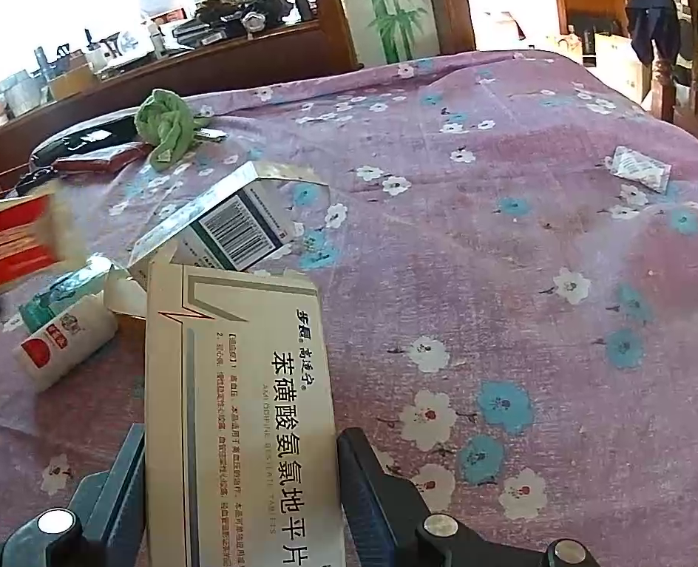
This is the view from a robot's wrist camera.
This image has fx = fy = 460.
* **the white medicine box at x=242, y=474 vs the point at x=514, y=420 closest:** The white medicine box at x=242, y=474.
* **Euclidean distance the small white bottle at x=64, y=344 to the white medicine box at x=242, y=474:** 7 in.
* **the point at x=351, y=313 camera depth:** 9 in.
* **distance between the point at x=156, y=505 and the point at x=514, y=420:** 5 in.
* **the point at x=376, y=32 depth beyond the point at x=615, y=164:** 24 in.
